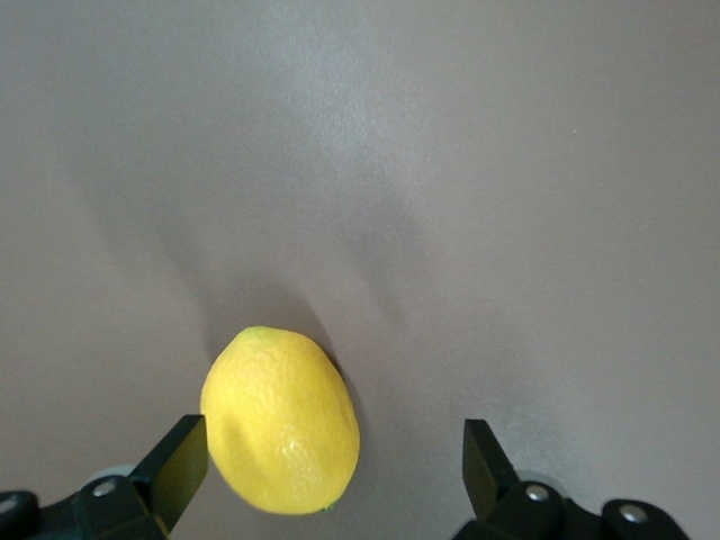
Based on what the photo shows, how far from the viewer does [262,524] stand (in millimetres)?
231

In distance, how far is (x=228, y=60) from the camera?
21.6cm

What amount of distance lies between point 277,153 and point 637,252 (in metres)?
0.184

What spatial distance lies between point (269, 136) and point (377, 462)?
0.176 m

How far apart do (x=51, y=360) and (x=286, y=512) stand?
6.03 inches

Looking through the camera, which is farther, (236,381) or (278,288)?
(278,288)

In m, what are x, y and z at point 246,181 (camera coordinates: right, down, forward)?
(-0.059, -0.047, 0.220)

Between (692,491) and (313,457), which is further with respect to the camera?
(692,491)

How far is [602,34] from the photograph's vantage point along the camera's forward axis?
0.206 m

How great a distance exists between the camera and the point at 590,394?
0.218 metres

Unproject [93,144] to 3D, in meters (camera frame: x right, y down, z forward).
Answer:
(-0.139, -0.067, 0.222)

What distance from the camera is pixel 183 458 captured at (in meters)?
0.132

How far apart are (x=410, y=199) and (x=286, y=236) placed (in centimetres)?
6.5

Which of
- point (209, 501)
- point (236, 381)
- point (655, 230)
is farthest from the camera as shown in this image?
point (209, 501)

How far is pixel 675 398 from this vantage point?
216mm

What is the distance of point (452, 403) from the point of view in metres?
0.222

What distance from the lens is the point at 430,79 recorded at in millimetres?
212

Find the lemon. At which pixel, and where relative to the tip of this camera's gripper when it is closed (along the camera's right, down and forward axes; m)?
[281,420], offset (-0.022, -0.005, 0.007)
